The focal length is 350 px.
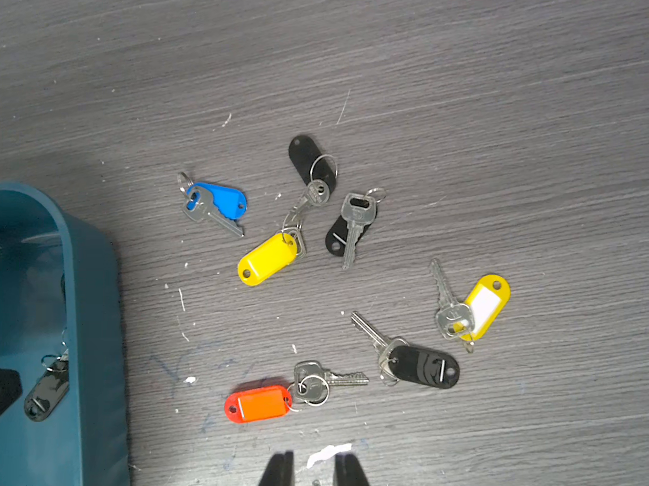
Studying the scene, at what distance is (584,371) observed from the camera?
9.25 inches

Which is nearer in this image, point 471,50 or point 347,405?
point 347,405

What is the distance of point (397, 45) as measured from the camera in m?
0.288

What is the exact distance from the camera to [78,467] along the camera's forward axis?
0.190m

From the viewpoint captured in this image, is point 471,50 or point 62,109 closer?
point 471,50

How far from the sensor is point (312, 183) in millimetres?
270

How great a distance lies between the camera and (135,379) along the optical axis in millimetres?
265

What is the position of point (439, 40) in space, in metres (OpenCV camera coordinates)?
(0.089, -0.146, 0.286)

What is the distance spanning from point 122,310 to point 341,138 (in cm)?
21.2

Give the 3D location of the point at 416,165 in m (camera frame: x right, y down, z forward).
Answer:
(0.070, -0.054, 0.270)

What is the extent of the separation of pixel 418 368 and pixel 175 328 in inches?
7.19

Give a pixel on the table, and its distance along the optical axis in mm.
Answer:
(489, 115), 271 mm

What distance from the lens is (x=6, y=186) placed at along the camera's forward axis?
221 millimetres

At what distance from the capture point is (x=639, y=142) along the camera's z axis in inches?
10.16

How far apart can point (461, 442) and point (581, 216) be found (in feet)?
0.563

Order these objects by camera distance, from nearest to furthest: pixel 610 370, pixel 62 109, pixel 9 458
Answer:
pixel 610 370 < pixel 9 458 < pixel 62 109

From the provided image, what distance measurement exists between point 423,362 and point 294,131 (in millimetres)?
189

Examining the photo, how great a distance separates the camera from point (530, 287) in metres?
0.247
